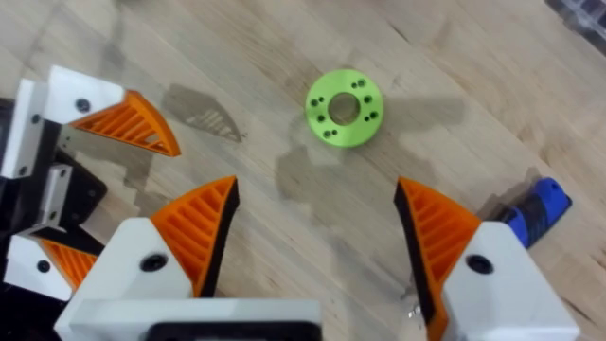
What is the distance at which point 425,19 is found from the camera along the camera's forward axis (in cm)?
39.2

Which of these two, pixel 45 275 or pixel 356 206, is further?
pixel 356 206

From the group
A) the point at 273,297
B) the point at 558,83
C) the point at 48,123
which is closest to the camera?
the point at 48,123

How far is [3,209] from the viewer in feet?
0.912

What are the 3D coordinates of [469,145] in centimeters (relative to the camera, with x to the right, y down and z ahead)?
(19.4, -2.4, 41.6)

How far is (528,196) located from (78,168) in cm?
54.3

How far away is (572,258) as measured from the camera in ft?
1.428

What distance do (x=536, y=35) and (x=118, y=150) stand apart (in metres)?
0.516

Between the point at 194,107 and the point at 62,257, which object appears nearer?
the point at 62,257

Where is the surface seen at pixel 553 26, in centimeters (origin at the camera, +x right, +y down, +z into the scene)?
(27.5, -15.5, 38.6)

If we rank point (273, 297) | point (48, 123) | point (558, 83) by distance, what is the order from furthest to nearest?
point (273, 297)
point (558, 83)
point (48, 123)

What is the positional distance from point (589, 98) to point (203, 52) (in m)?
0.453

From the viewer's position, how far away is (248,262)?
0.459m

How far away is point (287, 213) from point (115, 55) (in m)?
0.285

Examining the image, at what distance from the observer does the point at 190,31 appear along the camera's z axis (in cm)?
40.8

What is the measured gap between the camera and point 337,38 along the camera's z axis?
0.401 meters

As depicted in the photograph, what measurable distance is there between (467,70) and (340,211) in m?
0.224

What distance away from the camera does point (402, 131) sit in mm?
417

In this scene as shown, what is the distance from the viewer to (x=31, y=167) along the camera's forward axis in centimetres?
28.3

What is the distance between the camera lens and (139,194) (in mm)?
450

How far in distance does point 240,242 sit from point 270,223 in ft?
0.160

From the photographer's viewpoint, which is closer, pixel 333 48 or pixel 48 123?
pixel 48 123

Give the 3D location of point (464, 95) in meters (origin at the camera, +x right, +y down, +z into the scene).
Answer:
(0.184, -0.083, 0.405)
